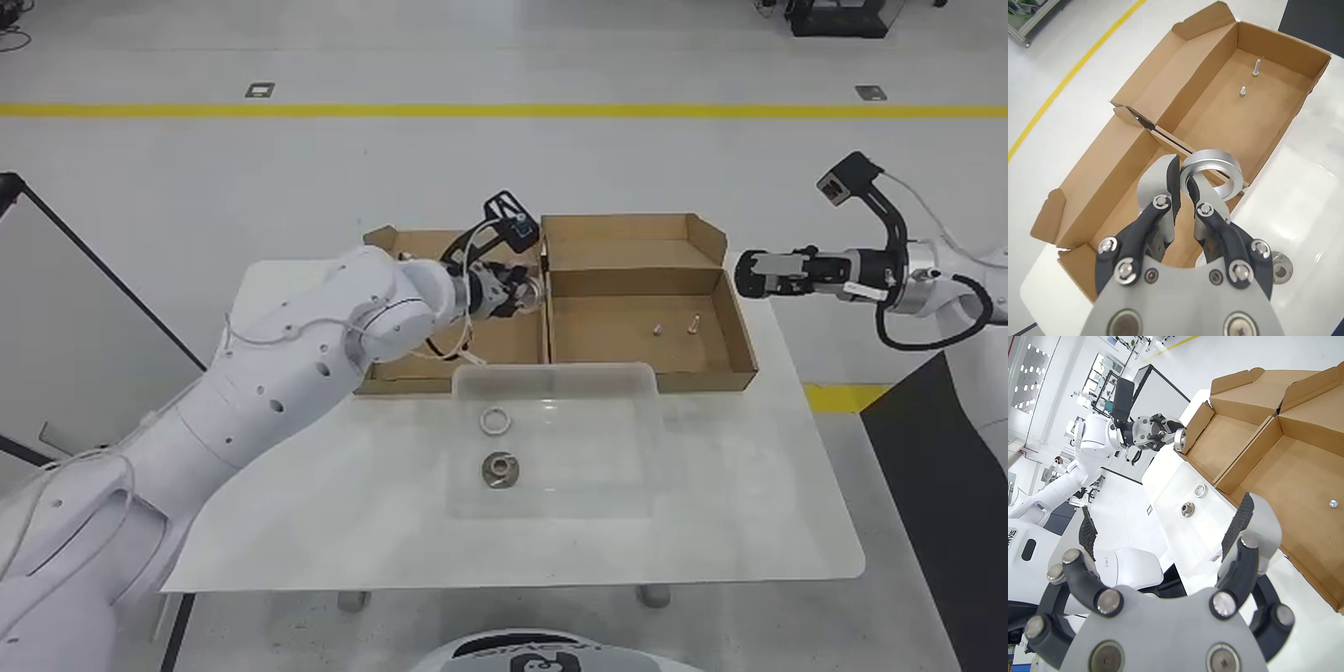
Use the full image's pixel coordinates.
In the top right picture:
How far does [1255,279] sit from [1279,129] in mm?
340

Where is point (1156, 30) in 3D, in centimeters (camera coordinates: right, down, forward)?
(-19.3, -131.1, 141.6)

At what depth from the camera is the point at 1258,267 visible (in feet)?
0.207

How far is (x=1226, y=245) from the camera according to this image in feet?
0.218

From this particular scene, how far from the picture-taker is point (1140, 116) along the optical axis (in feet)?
1.021

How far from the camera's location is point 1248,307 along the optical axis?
0.048 metres

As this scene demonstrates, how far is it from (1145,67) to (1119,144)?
0.294 m

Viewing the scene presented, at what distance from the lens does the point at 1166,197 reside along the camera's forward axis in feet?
0.275

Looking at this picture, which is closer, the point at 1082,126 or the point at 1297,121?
the point at 1297,121

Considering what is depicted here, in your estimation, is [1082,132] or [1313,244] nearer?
[1313,244]

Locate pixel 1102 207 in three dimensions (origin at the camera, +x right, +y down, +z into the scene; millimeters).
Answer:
(-162, 87, 339)

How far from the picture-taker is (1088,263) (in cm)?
31.0

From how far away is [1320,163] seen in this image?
280 mm

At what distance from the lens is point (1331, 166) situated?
27.4cm

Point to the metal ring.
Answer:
(1231, 183)

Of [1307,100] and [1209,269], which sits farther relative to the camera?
[1307,100]

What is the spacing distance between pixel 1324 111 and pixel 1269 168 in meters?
0.181

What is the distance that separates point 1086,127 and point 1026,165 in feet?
2.250
